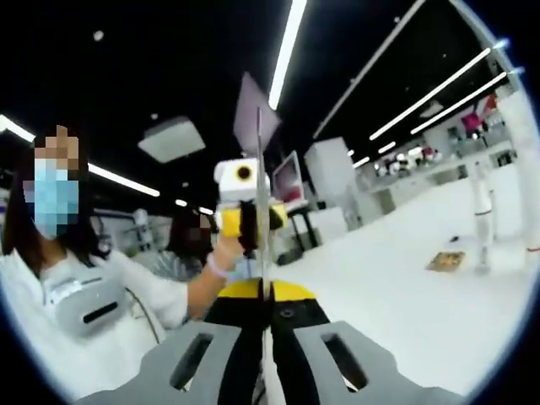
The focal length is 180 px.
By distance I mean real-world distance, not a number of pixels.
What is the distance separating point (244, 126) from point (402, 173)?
4.706m

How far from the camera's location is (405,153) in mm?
3847

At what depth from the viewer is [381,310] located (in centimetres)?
16.3

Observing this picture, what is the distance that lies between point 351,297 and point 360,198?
387.9cm

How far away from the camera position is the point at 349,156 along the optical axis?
466.9 cm

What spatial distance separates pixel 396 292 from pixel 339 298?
9.5 centimetres

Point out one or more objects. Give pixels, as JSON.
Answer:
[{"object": "tall white bottle", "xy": [482, 207]}]

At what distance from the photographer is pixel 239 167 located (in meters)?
0.270

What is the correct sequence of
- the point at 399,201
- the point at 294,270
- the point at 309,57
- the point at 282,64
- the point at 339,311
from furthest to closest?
the point at 399,201, the point at 309,57, the point at 282,64, the point at 294,270, the point at 339,311

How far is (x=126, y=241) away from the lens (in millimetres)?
3723

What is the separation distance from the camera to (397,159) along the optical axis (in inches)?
158.21

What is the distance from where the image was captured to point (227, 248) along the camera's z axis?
32.1 centimetres

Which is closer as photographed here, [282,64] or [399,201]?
[282,64]

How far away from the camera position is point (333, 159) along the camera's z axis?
15.156 feet

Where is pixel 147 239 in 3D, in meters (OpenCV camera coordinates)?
(-3.418, 1.071, 4.144)

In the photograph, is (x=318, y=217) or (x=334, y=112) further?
(x=334, y=112)

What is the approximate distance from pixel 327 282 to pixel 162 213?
5819 mm

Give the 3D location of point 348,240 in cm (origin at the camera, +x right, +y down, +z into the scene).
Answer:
(28.2, 13.7, 57.7)
